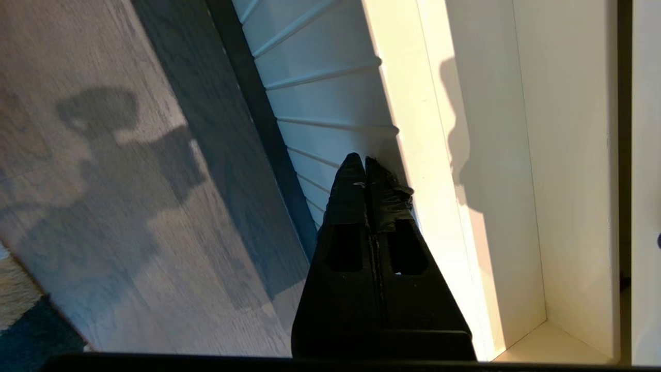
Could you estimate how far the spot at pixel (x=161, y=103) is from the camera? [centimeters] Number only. 43.7
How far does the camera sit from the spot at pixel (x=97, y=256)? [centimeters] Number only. 44.3
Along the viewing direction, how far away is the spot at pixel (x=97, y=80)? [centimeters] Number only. 40.6
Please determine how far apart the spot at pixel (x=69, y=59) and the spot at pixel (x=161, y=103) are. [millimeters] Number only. 106
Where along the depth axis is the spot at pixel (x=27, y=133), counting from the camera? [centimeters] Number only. 38.9
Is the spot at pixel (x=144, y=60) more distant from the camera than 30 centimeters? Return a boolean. true
